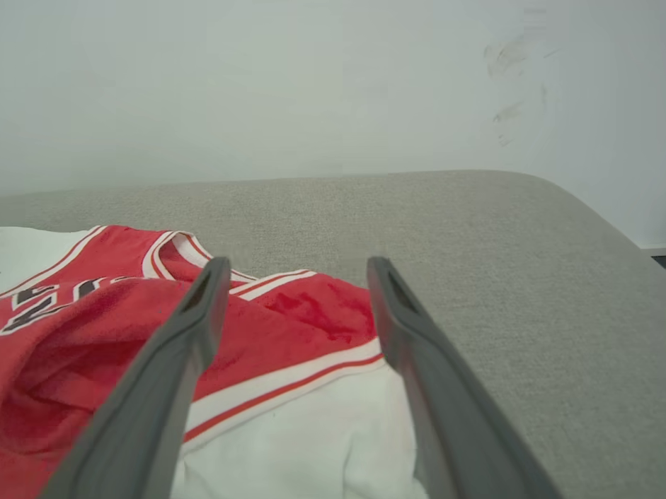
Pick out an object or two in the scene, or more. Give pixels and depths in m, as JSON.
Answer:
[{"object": "pale wall", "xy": [198, 82], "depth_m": 0.506}]

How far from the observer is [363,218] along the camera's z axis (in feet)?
1.16

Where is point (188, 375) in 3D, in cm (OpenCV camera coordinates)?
(-3.2, 2.8, 7.3)

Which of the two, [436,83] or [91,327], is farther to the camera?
[436,83]

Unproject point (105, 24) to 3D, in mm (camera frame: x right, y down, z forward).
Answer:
(-320, -321, 444)

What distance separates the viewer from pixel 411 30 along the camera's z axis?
1.645 feet

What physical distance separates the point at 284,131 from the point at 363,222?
0.978 feet

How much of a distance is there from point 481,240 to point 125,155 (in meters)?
0.56

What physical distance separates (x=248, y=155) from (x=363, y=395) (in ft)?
1.57

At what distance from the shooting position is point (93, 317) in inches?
5.66

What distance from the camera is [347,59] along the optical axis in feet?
1.69

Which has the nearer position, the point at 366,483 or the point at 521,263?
the point at 366,483

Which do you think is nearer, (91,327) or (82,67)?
(91,327)

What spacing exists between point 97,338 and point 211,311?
0.10 m

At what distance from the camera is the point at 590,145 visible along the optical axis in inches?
25.34

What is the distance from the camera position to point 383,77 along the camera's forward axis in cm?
53.5

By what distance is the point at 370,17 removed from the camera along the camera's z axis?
1.596 ft

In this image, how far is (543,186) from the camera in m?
0.45
